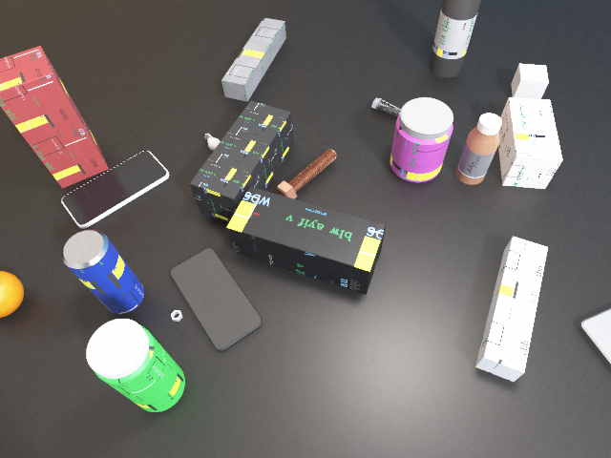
Operator: In terms of depth, which comes first from the camera: the point at (216, 435) or the phone at (115, 189)?
Robot: point at (216, 435)
Operator: How distant is the phone at (115, 189) from the box at (254, 59)? [meters]
Robot: 0.345
Operator: From the camera, how far is the box at (254, 59)? [meters]
Robot: 0.856
